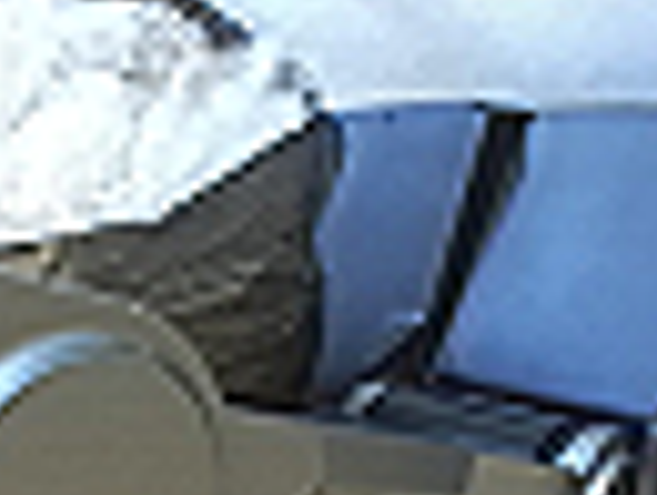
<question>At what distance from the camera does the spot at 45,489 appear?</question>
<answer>Approximately 23.5 cm.</answer>
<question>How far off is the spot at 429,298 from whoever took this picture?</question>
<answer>72.1 cm from the camera.</answer>
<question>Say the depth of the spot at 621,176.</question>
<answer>Estimated at 66.3 cm.</answer>
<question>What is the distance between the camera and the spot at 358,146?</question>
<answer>78.3 cm or so.</answer>
